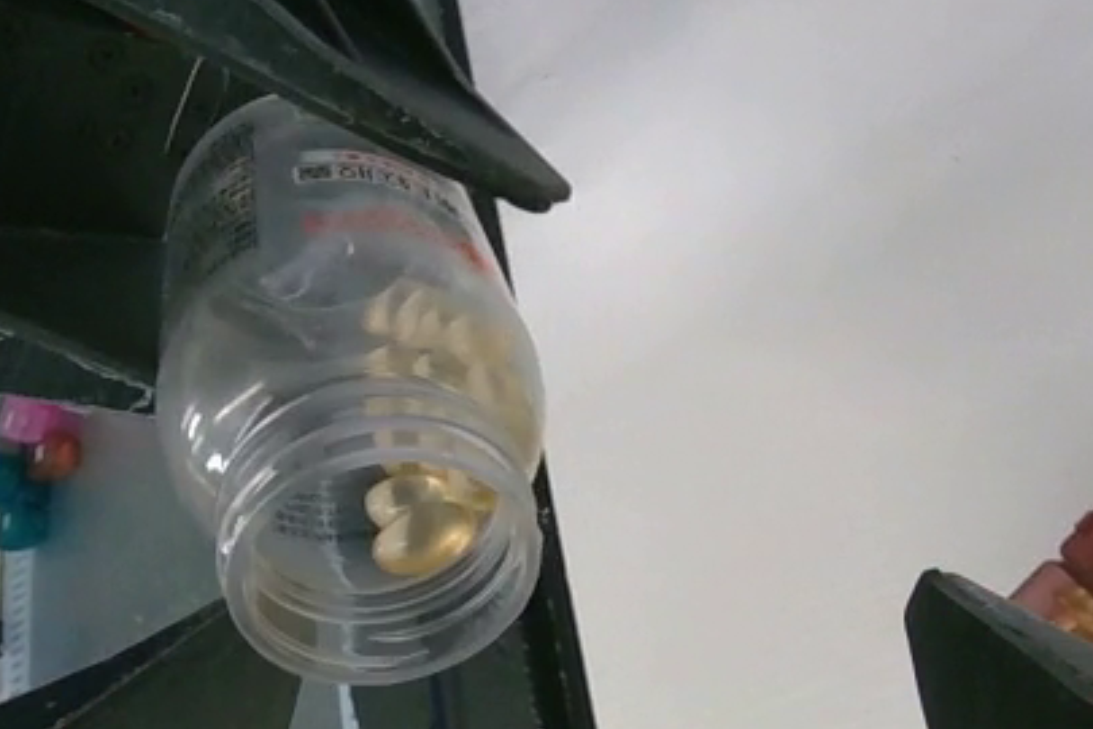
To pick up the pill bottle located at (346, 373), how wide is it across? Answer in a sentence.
Measured across, the pill bottle located at (346, 373) comes to 4.8 cm.

